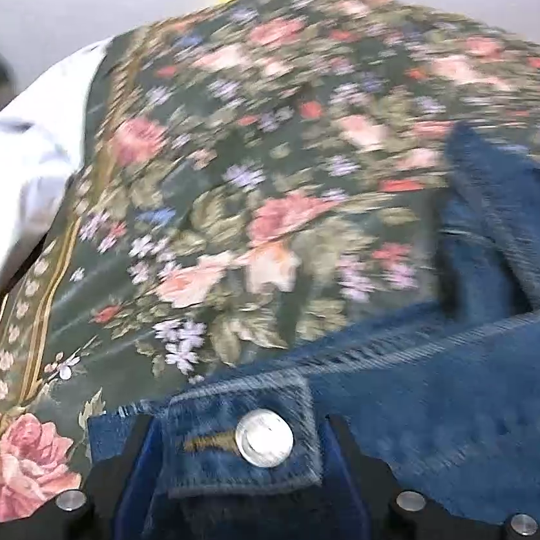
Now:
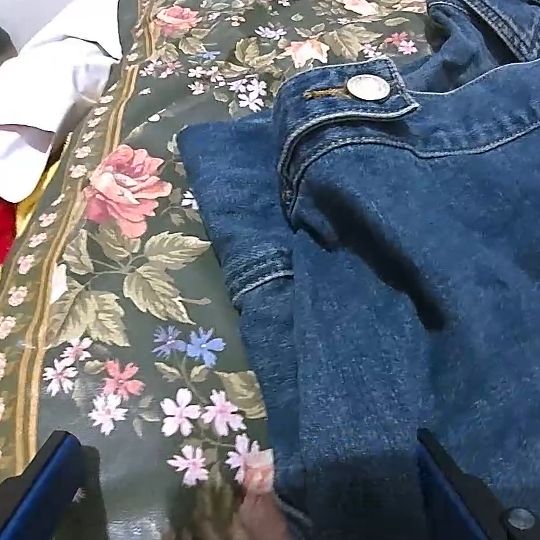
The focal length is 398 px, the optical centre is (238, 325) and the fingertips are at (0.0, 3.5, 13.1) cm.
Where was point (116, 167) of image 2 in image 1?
[22, 449]
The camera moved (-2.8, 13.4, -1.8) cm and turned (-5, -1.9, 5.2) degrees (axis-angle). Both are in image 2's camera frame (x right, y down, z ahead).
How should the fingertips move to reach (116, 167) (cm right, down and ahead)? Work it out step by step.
Same point in image 1: (22, 449)
Lens distortion: too large to triangulate
Depth ≈ 18.7 cm
Right of the camera ≈ -6.3 cm
Down from the camera ≈ -8.1 cm
From the fingertips = (right, down, depth) - fingertips = (-6.3, -8.1, 18.7) - (0.0, 3.5, 13.1) = (-6.3, -11.6, 5.6) cm
Would closing now pinch that exact spot? no
